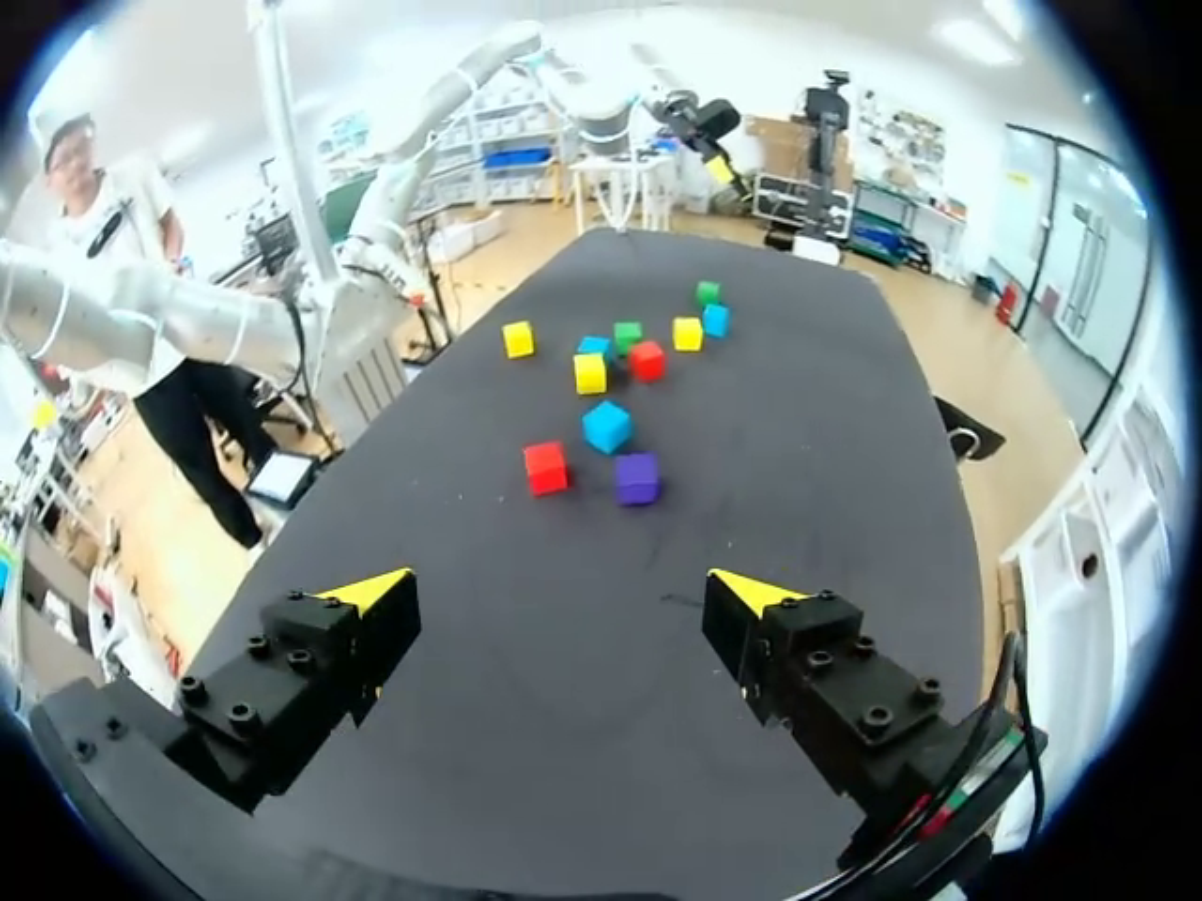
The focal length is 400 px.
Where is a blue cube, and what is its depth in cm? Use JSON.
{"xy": [607, 423], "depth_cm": 35.2}
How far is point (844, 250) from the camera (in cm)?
274.3
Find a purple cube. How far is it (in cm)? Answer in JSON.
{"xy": [635, 468], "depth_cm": 31.1}
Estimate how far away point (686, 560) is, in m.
0.282
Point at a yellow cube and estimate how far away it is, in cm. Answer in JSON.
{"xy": [519, 336], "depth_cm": 47.5}
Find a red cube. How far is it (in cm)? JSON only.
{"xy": [545, 458], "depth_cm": 32.6}
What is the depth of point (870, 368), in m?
0.422
